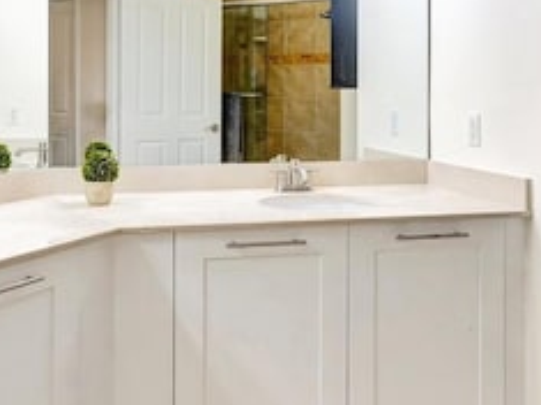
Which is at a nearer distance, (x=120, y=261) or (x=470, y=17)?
(x=120, y=261)

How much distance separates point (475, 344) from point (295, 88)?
3.55 ft

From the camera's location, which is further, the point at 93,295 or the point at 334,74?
the point at 334,74

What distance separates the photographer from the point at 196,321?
6.18ft

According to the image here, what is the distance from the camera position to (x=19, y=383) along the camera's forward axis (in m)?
1.55

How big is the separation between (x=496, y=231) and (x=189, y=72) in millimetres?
1200

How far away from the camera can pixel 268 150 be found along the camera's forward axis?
2533 mm

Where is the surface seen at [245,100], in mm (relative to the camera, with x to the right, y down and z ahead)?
(-107, -411, 2489)

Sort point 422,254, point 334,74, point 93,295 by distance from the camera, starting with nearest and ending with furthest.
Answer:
point 93,295 → point 422,254 → point 334,74

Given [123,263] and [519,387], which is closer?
[123,263]

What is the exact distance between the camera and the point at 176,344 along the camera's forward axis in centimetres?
188

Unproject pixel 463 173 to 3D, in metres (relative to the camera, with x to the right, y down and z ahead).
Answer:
(0.67, -0.12, 2.38)

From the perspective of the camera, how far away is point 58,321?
163 centimetres

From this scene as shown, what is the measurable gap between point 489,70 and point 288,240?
36.6 inches

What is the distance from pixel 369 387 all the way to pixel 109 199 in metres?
1.00

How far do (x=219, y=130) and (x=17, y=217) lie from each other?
88 cm

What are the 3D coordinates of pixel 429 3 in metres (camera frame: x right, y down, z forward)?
(0.62, -0.79, 2.51)

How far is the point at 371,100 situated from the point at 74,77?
3.84 ft

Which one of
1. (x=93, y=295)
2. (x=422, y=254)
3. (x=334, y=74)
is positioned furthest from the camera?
(x=334, y=74)

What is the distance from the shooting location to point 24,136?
215cm

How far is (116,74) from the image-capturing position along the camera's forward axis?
7.57 feet

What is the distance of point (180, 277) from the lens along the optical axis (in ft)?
6.08

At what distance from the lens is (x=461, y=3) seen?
7.64 feet
